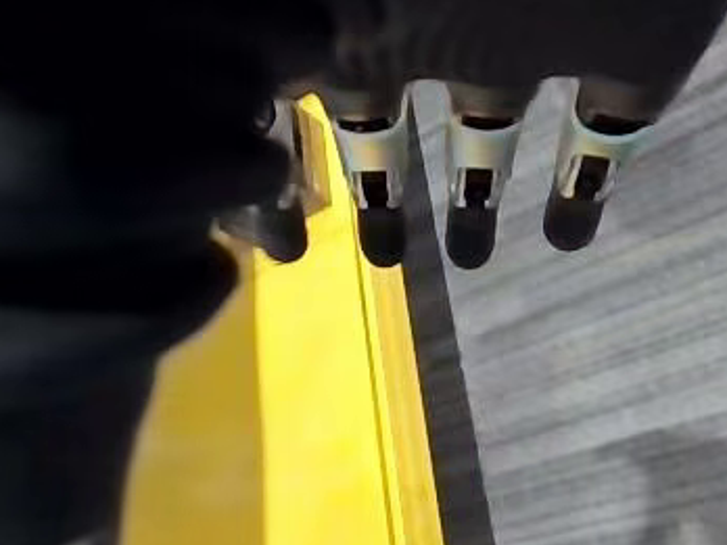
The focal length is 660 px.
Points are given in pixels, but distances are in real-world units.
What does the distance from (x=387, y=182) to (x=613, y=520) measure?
52.6 centimetres

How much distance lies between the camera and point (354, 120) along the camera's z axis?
0.151 metres

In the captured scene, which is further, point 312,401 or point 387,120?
point 312,401

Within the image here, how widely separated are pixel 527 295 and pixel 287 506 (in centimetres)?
32.9

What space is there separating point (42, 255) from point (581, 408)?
0.633 m

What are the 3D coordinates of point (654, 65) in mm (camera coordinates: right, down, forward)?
(48, -34, 107)

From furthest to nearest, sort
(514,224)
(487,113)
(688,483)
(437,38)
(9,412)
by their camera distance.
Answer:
(514,224) → (688,483) → (487,113) → (437,38) → (9,412)

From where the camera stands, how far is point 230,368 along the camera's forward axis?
0.652m

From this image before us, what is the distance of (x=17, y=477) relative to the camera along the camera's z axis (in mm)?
70

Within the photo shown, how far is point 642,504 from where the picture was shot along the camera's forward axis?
0.579 meters

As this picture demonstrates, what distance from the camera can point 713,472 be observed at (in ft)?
1.808

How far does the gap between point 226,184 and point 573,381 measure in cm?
62.3

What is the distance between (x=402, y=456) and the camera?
0.548 metres

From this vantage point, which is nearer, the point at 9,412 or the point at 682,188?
the point at 9,412

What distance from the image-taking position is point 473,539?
0.658 meters

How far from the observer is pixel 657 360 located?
1.976 ft

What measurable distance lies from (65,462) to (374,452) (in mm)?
494

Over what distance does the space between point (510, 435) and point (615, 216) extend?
25.1 centimetres

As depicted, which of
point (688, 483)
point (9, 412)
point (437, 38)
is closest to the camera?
point (9, 412)

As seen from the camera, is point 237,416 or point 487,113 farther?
point 237,416

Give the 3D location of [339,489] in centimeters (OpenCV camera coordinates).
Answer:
(-2.0, 18.6, 55.9)

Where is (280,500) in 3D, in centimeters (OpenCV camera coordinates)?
(-7.4, 20.6, 59.3)

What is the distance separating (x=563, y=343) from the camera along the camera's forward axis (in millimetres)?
664
